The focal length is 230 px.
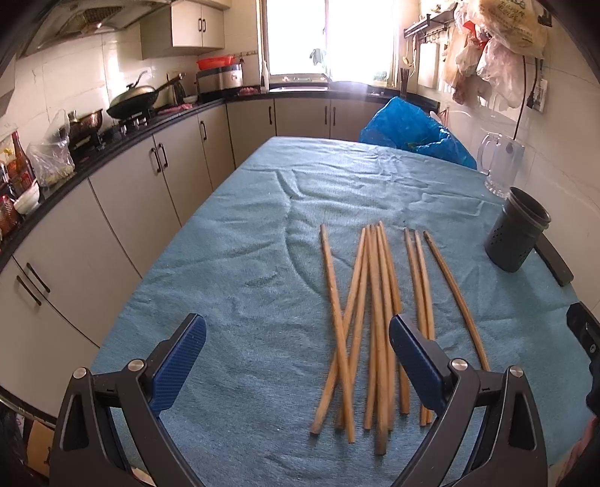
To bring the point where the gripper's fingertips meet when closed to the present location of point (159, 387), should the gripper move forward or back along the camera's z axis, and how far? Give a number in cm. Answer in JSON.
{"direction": "back", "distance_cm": 7.2}

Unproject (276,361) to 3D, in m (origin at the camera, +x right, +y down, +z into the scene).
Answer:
(-0.017, 0.088, 0.167)

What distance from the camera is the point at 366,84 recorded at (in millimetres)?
1235

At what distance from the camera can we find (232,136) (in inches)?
58.77

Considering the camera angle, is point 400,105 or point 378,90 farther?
point 378,90

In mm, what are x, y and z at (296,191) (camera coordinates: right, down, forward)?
(-3, -95, 359)

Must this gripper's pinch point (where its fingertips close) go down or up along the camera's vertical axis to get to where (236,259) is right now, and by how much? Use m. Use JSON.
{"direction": "up", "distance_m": 0.025}

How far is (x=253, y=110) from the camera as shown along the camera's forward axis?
1333mm

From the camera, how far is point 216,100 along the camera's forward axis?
3.933ft

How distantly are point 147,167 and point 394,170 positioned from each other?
96.3 cm

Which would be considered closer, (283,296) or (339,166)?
(283,296)

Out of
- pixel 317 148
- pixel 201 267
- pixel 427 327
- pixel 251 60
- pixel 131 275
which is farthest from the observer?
pixel 251 60

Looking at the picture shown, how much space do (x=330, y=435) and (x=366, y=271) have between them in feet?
0.533

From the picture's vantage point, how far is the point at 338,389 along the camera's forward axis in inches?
5.89

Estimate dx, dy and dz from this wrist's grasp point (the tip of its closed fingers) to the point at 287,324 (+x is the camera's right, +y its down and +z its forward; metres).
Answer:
(-0.009, 0.029, 0.063)

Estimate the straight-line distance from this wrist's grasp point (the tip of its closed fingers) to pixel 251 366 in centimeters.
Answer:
7.5

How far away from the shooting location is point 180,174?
3.476 feet

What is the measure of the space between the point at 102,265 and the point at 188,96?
56.88 inches

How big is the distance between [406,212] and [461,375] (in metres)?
0.301

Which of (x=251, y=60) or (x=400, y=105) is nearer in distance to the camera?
(x=400, y=105)

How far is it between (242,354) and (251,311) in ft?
0.142

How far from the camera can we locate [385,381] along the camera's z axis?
0.479 ft

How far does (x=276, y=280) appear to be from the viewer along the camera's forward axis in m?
0.230

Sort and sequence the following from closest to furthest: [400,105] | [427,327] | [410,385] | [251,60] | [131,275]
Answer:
[410,385], [427,327], [400,105], [131,275], [251,60]

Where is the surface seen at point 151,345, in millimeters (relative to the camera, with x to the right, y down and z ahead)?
(-135, 87, 167)

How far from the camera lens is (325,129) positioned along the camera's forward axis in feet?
4.439

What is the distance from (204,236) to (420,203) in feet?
1.110
